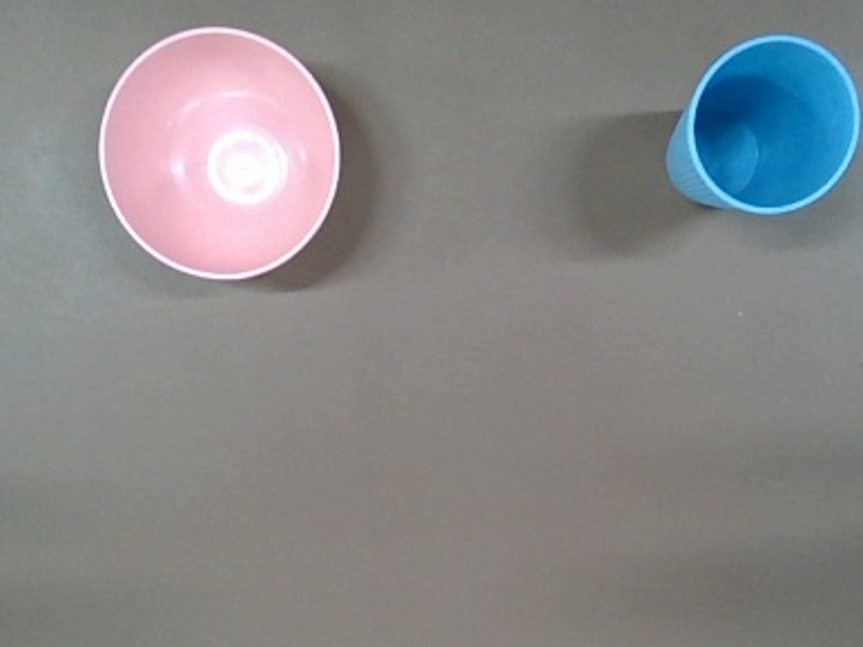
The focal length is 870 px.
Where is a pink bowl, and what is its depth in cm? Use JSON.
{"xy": [217, 128], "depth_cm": 51.8}
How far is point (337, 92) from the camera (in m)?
0.52
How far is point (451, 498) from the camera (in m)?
0.56
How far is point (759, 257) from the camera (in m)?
0.53
